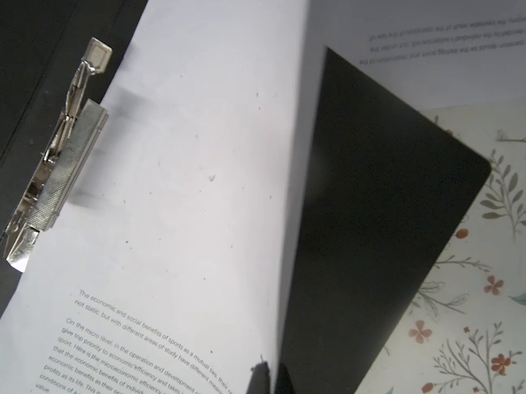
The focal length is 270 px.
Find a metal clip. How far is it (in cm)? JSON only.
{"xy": [78, 127], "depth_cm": 14.3}
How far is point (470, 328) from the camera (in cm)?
17.8
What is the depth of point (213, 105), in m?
0.152
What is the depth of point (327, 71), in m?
0.162
